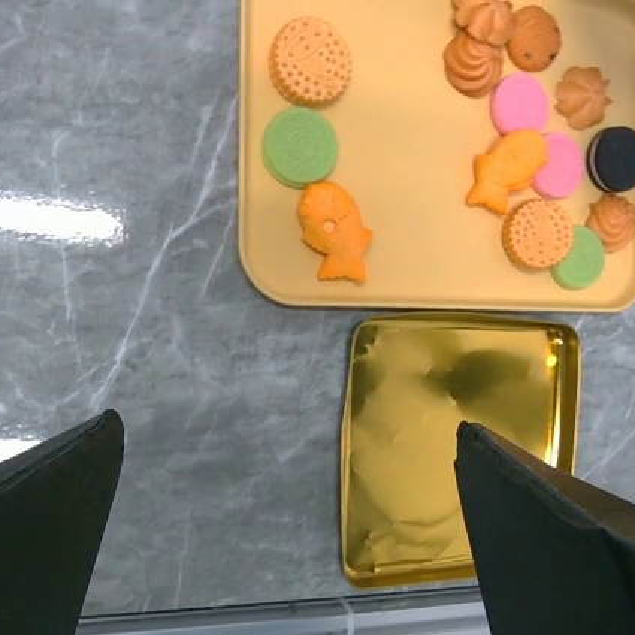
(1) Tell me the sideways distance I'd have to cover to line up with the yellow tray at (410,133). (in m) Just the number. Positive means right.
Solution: 0.066
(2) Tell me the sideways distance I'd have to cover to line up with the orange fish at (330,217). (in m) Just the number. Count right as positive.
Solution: 0.015
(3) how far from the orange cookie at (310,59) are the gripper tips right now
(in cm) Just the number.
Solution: 26.5
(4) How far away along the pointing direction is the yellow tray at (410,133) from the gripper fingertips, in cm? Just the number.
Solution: 26.5
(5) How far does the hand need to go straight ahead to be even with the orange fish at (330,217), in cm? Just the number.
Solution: 20.0
